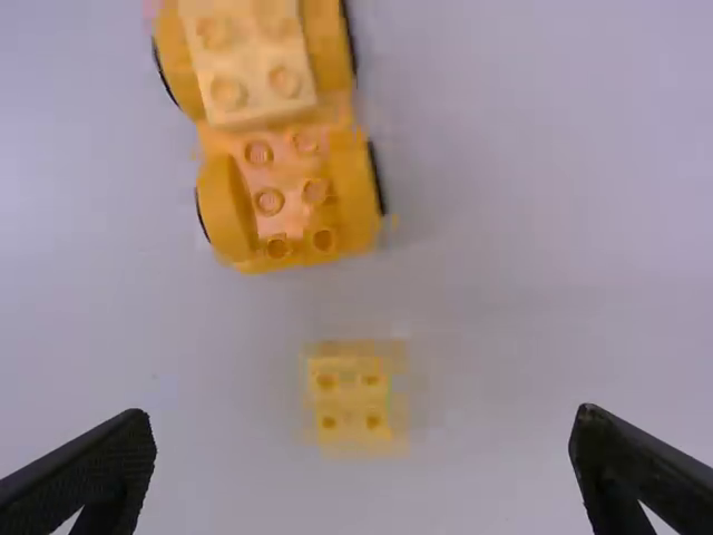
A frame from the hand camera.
Q: Which side of the fingers is the yellow car at (259, 71) on, and how far over in cm?
A: left 2.7 centimeters
Q: What is the depth gap between the gripper fingertips and the yellow car at (259, 71), along the approach direction only in cm?
A: 5.4 centimeters
Q: Find how much the yellow car at (259, 71) is above or below the end effector axis, per the wrist camera. (Unit: cm)
A: up 7.0 centimeters
